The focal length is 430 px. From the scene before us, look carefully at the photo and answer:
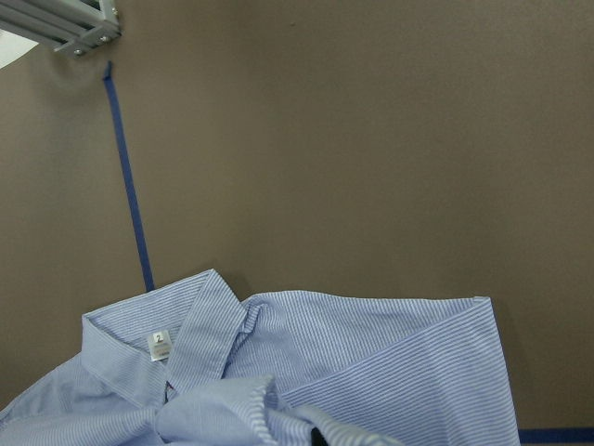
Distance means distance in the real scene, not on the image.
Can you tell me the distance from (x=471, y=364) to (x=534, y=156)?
14.4 cm

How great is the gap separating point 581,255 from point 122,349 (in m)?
0.38

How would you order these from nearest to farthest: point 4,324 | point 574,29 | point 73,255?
point 574,29, point 73,255, point 4,324

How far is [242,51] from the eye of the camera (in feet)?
1.15

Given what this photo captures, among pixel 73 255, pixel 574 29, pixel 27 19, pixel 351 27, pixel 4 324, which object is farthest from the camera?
pixel 4 324

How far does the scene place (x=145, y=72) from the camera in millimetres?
385

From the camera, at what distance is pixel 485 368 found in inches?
11.23

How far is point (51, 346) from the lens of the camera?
17.41 inches

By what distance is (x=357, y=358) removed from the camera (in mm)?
325

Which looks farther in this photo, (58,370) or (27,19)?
(58,370)

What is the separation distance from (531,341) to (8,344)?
19.96 inches

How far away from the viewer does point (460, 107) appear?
0.29 metres

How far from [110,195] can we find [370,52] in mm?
267

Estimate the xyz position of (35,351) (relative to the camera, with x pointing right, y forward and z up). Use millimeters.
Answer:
(-277, 451, -137)

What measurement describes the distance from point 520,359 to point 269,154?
0.23m

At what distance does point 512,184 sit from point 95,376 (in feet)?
1.31

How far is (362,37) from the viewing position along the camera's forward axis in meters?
0.31

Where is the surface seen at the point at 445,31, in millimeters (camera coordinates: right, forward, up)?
(100, 293, 130)

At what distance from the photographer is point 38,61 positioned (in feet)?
1.42

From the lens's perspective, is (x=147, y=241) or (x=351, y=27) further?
(x=147, y=241)

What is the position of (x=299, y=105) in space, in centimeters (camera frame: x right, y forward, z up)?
(0.1, 33.4, 9.0)

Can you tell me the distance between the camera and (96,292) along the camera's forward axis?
1.366 ft

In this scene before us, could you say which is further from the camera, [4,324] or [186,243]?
[4,324]
